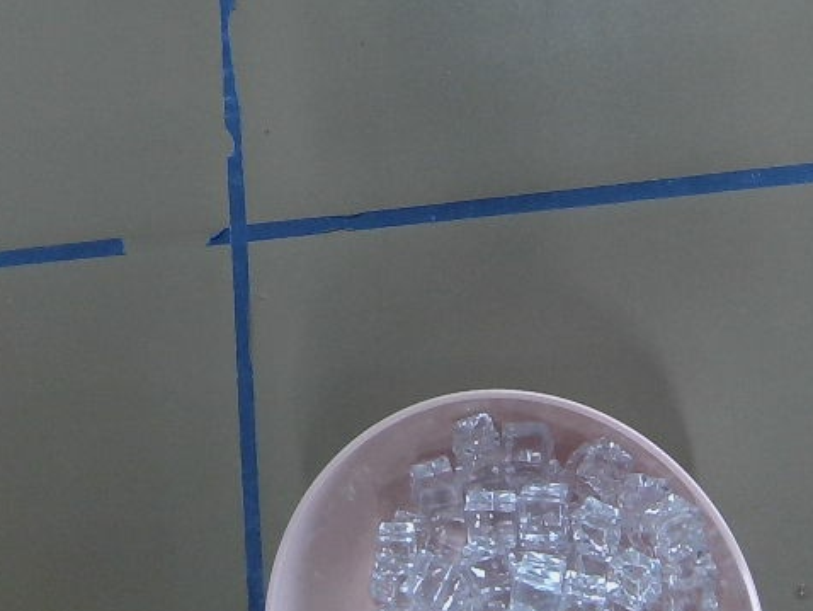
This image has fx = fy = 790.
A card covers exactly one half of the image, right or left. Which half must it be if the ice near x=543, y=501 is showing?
Left
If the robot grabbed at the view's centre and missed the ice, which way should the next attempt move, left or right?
Right
